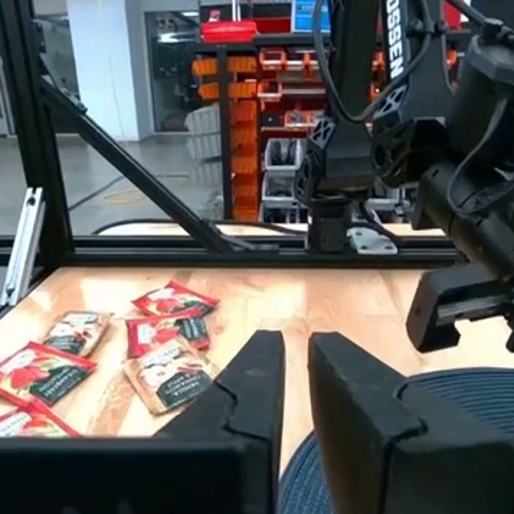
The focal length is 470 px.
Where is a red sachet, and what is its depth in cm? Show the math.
Location: (172, 300)
Opposite edges: (140, 298), (209, 298)
Size in pixels = 209 - 140 = 69 px
Actual size: about 7.5 cm
Depth = focal length * actual size / size in pixels = 470 * 7.5 / 69 = 51.1 cm
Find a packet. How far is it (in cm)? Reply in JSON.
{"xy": [41, 372], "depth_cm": 39.2}
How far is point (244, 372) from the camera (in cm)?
7.8
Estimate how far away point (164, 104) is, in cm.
476.6
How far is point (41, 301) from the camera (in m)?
0.524
